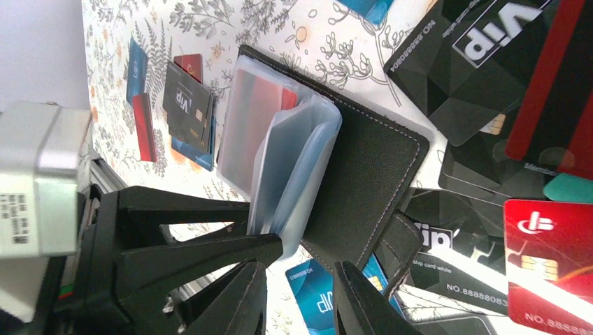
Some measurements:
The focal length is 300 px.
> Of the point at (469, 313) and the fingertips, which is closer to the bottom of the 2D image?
the point at (469, 313)
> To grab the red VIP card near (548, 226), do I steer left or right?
right
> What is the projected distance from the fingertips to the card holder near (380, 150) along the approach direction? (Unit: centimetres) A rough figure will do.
roughly 8 cm
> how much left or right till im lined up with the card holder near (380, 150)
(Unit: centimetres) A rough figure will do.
right by 4 cm
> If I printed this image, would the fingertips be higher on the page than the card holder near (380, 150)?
no
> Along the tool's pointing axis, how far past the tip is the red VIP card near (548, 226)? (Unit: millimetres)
roughly 24 mm
